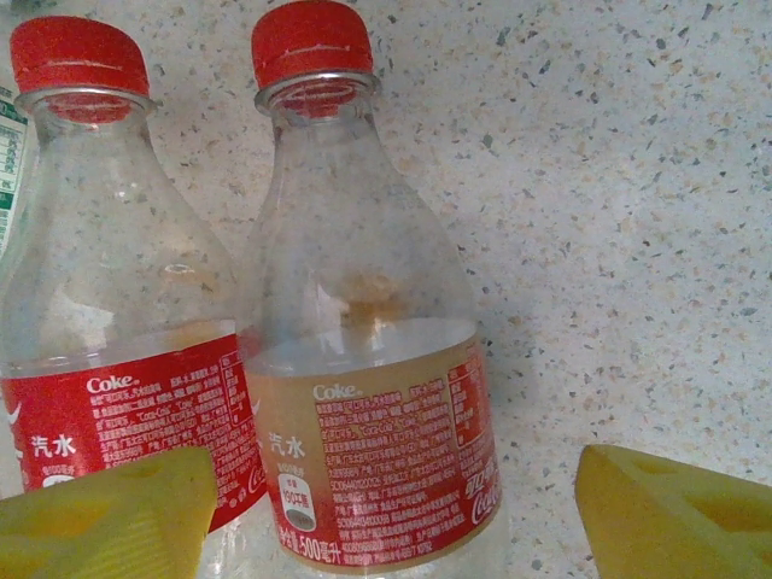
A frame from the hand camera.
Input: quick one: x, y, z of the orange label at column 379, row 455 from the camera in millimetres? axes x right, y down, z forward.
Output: (-2, 34, 98)
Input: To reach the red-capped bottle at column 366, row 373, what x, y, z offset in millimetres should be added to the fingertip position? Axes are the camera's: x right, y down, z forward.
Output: (-6, -18, 5)
